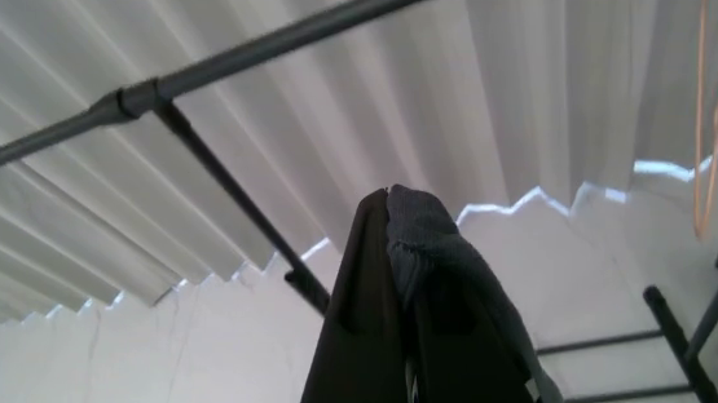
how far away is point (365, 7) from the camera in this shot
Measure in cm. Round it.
35 cm
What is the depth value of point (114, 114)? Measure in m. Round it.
0.41 m
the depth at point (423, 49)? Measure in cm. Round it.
108 cm
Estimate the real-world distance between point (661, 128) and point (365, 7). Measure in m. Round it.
1.29 m
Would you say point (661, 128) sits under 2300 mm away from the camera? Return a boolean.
true
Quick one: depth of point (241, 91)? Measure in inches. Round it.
45 in
